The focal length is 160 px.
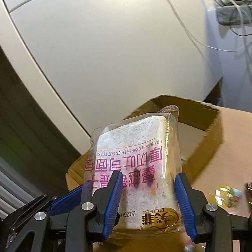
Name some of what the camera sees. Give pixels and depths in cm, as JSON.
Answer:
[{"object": "wrapped toast pack", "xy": [135, 174], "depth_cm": 12.2}]

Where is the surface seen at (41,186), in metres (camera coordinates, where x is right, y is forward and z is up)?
(-0.260, 0.411, -0.176)

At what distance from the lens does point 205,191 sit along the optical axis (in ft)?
0.646

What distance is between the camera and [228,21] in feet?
1.367

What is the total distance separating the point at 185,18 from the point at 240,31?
23.4 centimetres

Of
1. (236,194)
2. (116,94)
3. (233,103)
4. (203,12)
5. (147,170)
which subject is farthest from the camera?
(233,103)

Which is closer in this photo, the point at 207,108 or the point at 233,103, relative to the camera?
the point at 207,108

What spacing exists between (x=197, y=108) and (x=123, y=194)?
0.210 metres

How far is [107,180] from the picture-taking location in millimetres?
131

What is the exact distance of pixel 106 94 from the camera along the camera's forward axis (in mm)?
338

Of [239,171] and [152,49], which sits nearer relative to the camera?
[239,171]

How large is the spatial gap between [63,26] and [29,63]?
0.308ft

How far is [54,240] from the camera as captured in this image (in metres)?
0.061

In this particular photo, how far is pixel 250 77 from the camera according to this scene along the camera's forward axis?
0.507 metres

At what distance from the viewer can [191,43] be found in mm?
460

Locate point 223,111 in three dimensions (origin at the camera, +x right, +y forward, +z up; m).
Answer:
(0.205, 0.293, 0.033)

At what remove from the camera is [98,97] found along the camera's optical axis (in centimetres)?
33.0

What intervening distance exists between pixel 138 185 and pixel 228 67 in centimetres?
70.4
